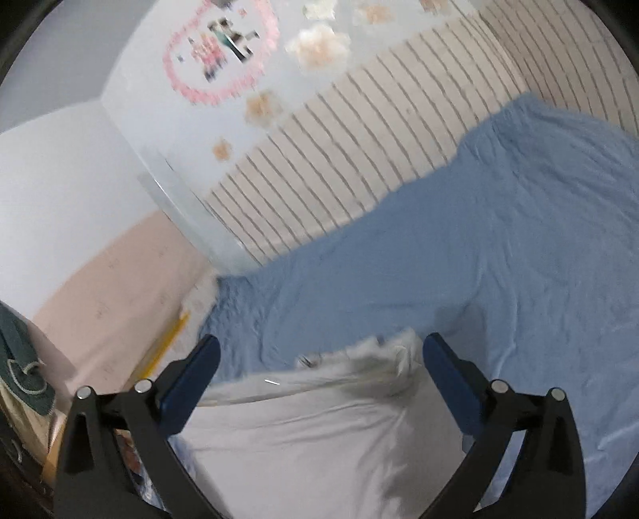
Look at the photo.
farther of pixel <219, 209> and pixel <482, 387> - pixel <219, 209>
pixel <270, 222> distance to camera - 136.2 centimetres
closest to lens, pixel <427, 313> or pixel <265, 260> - pixel <427, 313>
